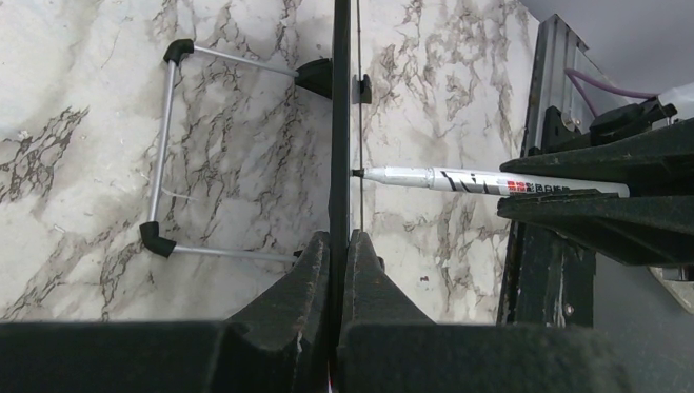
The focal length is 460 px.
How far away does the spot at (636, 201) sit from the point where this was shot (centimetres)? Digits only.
17.1
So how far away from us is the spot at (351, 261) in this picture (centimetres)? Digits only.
11.3
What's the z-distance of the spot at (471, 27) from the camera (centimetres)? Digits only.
58.3
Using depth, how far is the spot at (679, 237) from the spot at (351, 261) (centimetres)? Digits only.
14.5
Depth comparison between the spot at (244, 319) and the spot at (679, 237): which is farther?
spot at (679, 237)
